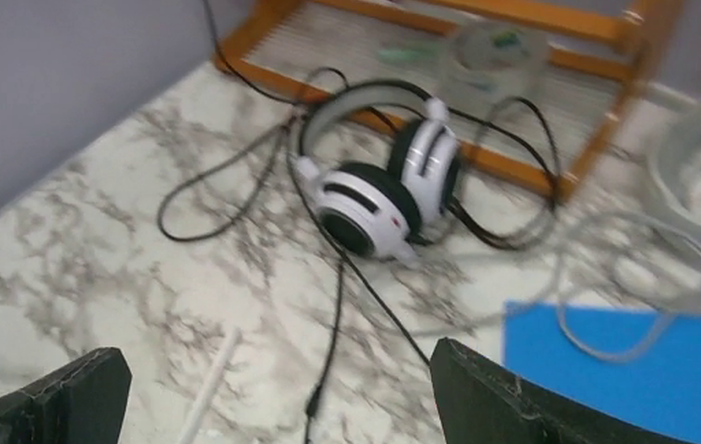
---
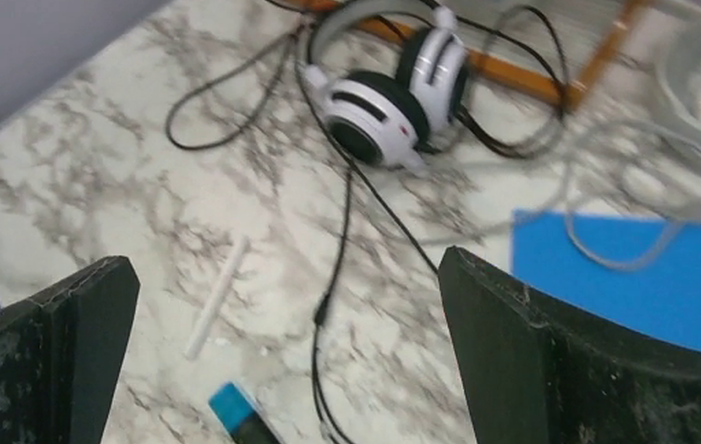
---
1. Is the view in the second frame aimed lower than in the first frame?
Yes
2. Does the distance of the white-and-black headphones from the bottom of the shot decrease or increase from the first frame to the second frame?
Increase
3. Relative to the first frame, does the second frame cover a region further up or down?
Down
